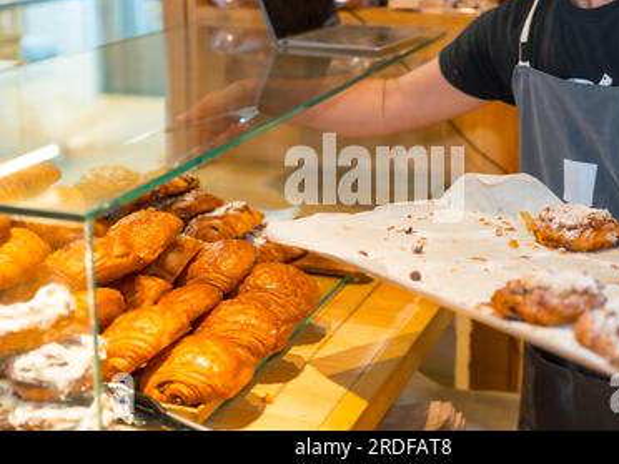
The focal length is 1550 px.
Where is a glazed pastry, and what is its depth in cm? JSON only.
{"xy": [117, 250], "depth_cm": 156.6}
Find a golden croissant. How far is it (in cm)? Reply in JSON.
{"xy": [142, 338], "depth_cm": 151.9}
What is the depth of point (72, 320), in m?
1.375
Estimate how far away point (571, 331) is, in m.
1.415
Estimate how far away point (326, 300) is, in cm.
179.9
